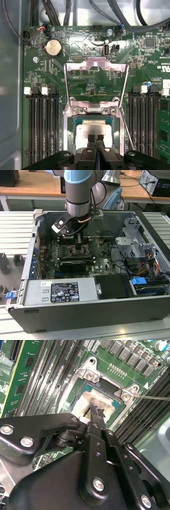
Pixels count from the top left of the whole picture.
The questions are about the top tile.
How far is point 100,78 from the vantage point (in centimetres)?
17.8

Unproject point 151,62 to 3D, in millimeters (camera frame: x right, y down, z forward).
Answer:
(84, -29, 177)

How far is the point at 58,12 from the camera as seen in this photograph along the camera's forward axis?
200mm

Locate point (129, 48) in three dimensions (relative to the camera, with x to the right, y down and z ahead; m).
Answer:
(0.057, -0.046, 0.178)

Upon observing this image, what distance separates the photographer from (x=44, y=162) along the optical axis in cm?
9.3

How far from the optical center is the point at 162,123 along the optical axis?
0.521 feet

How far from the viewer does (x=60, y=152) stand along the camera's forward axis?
108mm

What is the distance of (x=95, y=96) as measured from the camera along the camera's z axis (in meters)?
0.177

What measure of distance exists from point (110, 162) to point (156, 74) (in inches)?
5.10

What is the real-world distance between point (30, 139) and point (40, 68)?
90 mm

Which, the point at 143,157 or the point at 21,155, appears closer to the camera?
the point at 143,157

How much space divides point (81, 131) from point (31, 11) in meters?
0.175

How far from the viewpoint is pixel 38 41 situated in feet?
0.599

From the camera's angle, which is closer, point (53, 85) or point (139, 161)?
point (139, 161)

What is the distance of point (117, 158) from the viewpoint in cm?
9.8

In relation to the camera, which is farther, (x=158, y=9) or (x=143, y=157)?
(x=158, y=9)

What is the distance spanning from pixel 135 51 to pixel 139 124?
91mm
